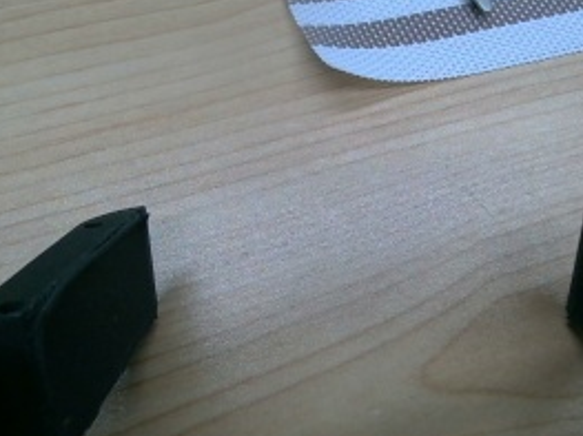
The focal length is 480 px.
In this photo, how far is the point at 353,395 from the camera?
9.4 centimetres

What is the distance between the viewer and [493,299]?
0.10 meters

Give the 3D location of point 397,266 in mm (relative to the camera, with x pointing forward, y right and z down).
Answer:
(105, 23, 11)

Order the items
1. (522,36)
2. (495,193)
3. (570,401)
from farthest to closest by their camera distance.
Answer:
(522,36)
(495,193)
(570,401)

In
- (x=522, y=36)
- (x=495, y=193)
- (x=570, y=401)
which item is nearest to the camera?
(x=570, y=401)

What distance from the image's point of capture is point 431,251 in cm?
10.6

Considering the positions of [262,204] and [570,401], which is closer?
[570,401]

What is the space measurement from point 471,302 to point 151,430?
0.07m

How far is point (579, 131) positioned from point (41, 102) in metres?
0.14

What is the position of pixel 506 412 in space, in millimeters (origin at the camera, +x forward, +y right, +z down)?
(91, 41, 37)

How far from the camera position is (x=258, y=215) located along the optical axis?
11.2cm

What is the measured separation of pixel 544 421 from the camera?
90 mm

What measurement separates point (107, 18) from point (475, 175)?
113mm

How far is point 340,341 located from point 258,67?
0.08 metres

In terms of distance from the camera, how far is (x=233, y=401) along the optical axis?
9.5 cm

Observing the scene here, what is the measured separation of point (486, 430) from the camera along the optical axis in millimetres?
90

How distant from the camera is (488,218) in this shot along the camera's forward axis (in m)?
0.11

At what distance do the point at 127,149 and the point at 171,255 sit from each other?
0.104 feet

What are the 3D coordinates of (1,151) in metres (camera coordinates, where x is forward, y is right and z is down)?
(0.122, -0.072, -0.017)

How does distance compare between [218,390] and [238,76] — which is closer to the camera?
[218,390]

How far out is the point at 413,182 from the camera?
0.11 metres
